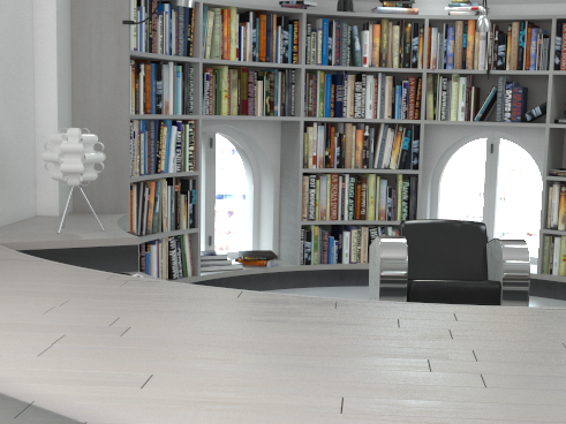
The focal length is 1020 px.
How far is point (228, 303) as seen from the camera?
3428mm

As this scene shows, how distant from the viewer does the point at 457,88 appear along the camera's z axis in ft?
25.3

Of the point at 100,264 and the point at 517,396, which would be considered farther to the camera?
the point at 100,264

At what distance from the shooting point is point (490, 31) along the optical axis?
24.9 ft

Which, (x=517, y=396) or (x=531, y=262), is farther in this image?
(x=531, y=262)

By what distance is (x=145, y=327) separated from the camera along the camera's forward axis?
9.94 ft

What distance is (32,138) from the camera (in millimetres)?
5877

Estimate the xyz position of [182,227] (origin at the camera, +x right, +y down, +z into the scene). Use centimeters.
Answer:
(-68, 11, 701)

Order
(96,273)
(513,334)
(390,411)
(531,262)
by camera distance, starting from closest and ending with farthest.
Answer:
(390,411) → (513,334) → (96,273) → (531,262)

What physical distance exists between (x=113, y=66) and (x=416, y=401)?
4229 millimetres

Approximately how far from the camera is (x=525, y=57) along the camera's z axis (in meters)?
7.51

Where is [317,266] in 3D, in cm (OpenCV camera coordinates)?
(26, 42, 774)

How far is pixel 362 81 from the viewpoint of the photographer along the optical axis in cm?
777

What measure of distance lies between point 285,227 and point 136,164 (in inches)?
71.0

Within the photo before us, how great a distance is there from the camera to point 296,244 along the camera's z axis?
767 cm

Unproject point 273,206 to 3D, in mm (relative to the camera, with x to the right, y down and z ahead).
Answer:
(-70, -38, 7930)

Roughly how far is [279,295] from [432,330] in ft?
2.31

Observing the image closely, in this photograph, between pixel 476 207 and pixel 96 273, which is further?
pixel 476 207

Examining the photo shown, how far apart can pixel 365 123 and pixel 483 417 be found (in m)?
5.67

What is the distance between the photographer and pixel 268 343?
2.85 metres

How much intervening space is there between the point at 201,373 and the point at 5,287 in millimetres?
1376

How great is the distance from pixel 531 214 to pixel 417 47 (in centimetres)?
2523

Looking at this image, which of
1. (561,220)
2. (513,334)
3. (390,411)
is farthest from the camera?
(561,220)
